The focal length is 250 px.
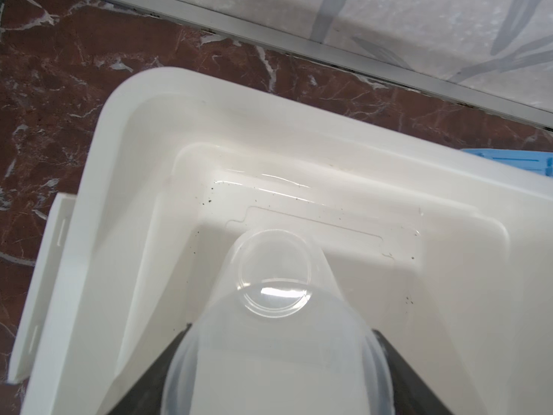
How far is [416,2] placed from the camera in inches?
10.10

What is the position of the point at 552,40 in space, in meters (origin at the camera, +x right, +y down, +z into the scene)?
(0.302, -0.171, 0.266)

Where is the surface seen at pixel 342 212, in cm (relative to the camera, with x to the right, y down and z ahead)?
(8.1, 0.6, 31.0)

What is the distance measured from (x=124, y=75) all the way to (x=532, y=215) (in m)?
0.40

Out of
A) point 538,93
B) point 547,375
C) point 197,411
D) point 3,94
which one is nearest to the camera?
point 197,411

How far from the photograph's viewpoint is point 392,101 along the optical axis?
323mm

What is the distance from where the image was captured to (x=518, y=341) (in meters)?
0.20

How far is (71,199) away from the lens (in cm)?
13.8

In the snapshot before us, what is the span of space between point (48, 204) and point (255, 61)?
276 millimetres

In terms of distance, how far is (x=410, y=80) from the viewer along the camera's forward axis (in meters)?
0.35

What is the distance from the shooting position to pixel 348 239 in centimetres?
30.9

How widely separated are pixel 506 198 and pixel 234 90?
179mm

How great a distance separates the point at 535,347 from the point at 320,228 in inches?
7.76

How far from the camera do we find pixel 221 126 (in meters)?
0.14

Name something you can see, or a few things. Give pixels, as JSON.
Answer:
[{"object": "beaker", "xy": [273, 288]}]

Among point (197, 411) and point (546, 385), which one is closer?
point (197, 411)

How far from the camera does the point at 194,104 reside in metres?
0.13

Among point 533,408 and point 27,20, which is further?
point 27,20
